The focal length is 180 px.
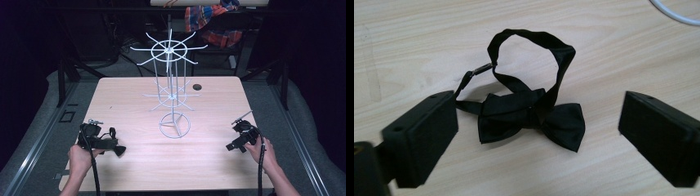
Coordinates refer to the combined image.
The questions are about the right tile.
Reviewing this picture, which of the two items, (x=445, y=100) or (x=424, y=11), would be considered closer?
(x=445, y=100)

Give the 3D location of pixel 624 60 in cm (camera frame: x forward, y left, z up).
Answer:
(20.0, -11.1, 4.3)

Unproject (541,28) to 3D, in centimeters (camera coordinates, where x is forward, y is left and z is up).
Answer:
(20.3, -1.6, 8.0)

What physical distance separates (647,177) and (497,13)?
23.5 centimetres

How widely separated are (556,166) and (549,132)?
0.035 metres

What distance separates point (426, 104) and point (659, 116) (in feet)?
0.329

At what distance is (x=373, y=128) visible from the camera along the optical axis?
0.552 ft

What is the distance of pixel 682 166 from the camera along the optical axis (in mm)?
65

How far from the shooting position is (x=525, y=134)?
0.175 metres

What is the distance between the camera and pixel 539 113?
143 mm

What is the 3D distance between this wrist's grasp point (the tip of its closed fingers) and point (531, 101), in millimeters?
40

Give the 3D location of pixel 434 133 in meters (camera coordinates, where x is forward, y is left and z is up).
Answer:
(0.075, 0.040, -0.015)

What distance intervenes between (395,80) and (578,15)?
0.215 m

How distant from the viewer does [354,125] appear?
168mm

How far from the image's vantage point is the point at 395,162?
2.38 inches

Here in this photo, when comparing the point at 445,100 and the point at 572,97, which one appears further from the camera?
the point at 572,97

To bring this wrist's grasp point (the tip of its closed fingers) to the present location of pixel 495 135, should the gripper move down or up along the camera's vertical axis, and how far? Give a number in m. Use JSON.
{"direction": "down", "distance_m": 0.032}

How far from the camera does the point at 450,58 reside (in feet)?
0.618

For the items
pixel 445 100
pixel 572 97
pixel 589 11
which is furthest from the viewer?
pixel 589 11

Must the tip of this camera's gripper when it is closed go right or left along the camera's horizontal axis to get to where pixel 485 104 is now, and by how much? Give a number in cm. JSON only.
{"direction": "left", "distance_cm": 4.4}

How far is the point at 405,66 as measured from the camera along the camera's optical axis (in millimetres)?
184

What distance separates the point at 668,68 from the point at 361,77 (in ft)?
1.085

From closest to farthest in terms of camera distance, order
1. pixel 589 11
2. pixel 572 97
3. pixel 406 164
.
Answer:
pixel 406 164, pixel 572 97, pixel 589 11

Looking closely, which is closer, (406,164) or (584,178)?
(406,164)

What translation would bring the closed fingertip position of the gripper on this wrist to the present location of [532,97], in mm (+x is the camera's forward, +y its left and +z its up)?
(39, 5, 2)

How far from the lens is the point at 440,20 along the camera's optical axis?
19.8cm

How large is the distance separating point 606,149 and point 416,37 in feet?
0.762
